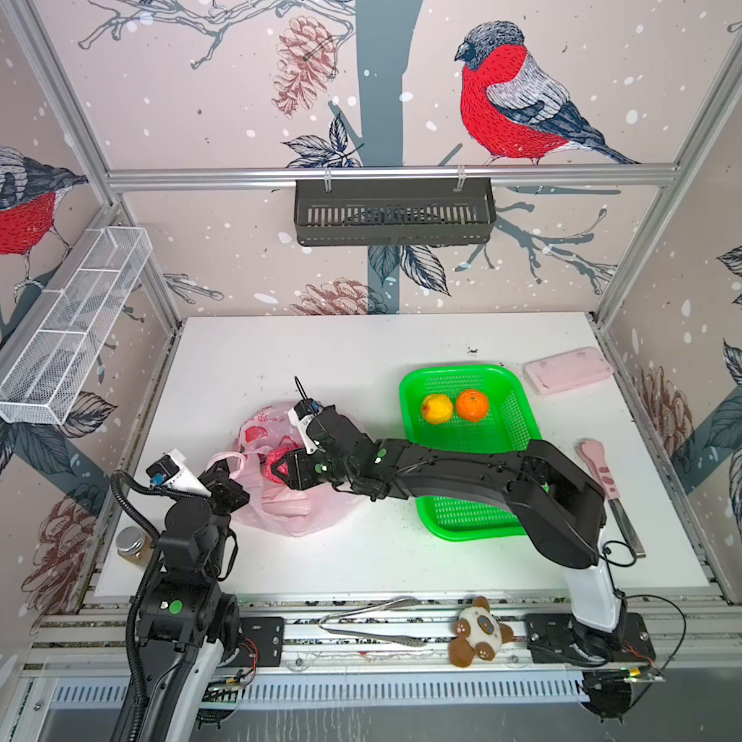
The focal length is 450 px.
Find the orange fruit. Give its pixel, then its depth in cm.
(472, 404), 98.7 cm
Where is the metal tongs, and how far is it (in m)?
(402, 603), 0.782 m
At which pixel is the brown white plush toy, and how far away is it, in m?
(480, 634), 0.725 m
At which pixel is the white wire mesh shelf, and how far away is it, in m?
(42, 378), 0.722 m
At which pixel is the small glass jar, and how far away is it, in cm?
(134, 539), 75.0 cm
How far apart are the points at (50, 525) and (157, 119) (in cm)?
79.8
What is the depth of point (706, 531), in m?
0.906
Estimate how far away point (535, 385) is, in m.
1.076
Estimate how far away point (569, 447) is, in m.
0.986
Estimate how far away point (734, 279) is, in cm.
81.8
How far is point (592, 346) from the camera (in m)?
1.187
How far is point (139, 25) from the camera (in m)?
0.780
